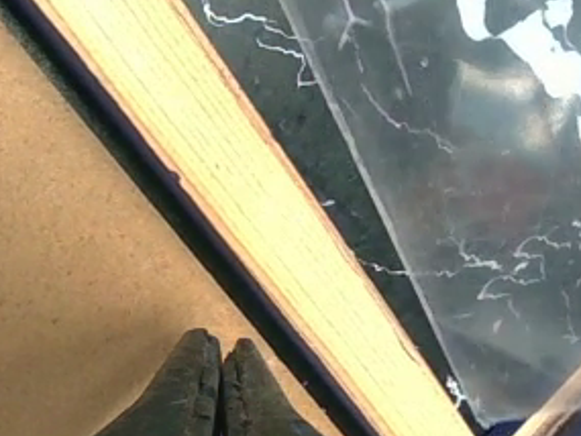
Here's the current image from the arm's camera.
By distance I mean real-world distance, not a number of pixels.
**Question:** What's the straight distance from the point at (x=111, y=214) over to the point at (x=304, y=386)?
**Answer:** About 5.8 cm.

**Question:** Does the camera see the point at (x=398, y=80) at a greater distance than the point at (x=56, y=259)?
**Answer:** Yes.

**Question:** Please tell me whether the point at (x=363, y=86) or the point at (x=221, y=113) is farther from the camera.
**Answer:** The point at (x=363, y=86).

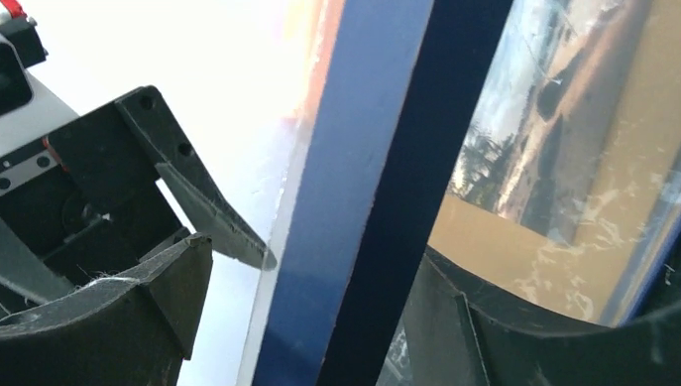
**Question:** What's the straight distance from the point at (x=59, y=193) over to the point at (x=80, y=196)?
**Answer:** About 1.0 cm.

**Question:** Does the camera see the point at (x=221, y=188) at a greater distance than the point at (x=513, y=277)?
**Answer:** Yes.

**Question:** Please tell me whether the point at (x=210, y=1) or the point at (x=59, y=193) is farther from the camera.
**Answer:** The point at (x=210, y=1).

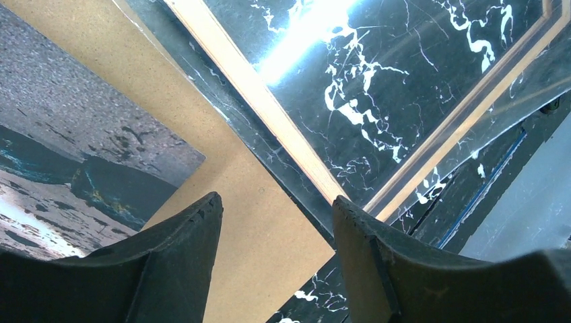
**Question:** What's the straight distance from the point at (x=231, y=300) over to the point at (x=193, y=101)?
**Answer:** About 17.0 cm.

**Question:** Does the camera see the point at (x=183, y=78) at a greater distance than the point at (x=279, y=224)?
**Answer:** No.

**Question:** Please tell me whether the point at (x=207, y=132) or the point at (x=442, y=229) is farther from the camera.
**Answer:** The point at (x=442, y=229).

